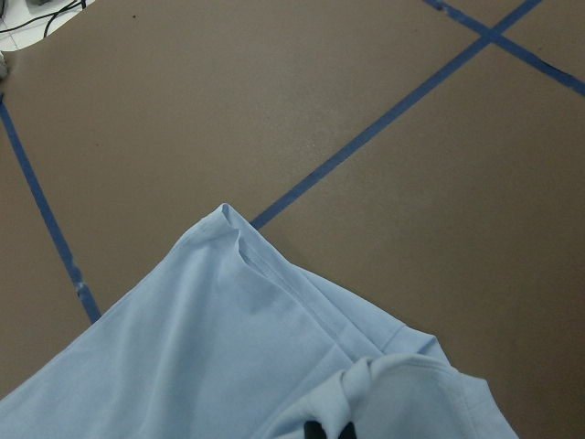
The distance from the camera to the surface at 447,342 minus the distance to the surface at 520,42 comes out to -76 millimeters.
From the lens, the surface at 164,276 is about 333 millimeters away.
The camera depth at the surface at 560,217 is 277 millimeters.
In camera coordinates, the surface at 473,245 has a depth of 284 millimeters.
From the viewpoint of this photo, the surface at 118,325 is 325 millimeters away.
